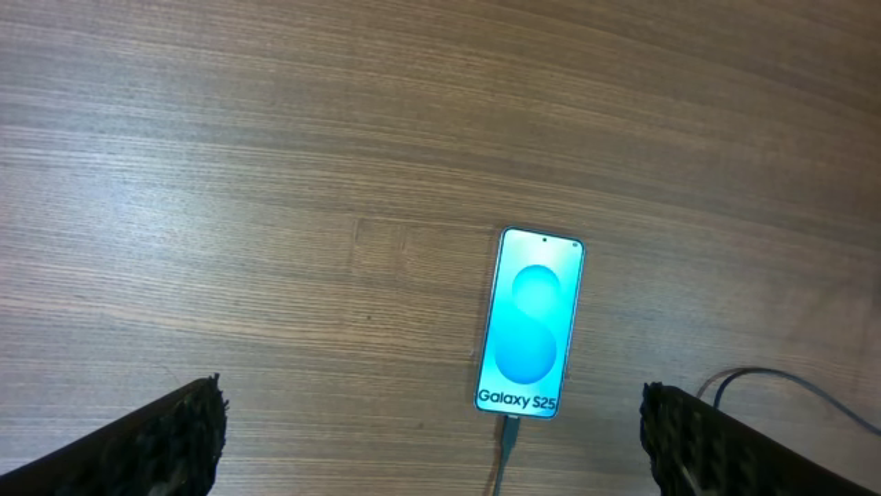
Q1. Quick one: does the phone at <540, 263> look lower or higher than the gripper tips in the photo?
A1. higher

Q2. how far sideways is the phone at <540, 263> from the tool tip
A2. 7.9 centimeters to the right

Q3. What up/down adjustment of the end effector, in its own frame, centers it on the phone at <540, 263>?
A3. 9.5 centimeters down

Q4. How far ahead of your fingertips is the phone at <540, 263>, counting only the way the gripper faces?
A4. about 24.4 centimeters

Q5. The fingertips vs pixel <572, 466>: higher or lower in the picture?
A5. higher

